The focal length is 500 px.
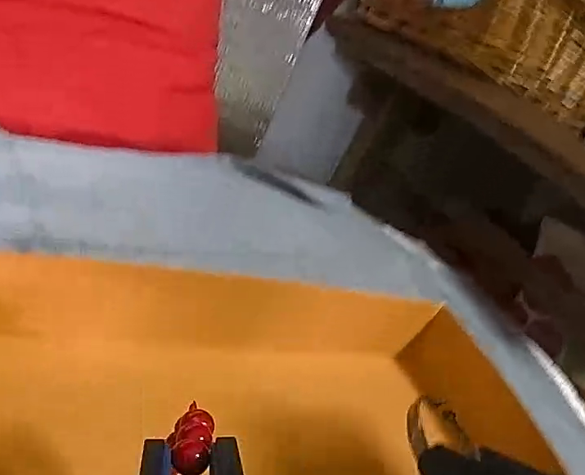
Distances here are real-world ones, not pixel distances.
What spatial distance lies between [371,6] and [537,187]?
45.8 cm

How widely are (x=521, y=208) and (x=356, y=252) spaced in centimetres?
53.2

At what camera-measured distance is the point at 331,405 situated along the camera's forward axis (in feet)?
1.057

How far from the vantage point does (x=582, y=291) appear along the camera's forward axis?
2.570 ft

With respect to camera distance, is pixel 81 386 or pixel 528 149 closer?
pixel 81 386

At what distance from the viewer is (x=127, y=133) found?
0.634 m

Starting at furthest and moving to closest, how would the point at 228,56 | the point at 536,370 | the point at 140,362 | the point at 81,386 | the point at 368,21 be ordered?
1. the point at 228,56
2. the point at 368,21
3. the point at 536,370
4. the point at 140,362
5. the point at 81,386

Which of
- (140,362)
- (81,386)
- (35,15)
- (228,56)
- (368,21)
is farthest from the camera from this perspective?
(228,56)

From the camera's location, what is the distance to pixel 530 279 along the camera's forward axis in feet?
2.715

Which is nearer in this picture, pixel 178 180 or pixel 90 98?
pixel 178 180

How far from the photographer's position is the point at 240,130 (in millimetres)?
989

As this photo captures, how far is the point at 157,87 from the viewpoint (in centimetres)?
67.2

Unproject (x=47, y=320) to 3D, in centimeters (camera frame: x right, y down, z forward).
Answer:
(-13.7, 4.4, 25.4)

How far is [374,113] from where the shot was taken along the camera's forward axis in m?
1.101

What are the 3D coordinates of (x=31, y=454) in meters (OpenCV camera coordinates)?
(-0.121, 0.101, 0.197)

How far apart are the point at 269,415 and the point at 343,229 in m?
0.350

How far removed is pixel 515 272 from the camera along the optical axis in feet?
2.784

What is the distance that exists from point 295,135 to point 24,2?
63.0 centimetres

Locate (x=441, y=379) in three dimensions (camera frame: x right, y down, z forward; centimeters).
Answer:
(12.2, 10.7, 37.6)

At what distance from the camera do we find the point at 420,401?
366 millimetres

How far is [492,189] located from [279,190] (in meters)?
0.541
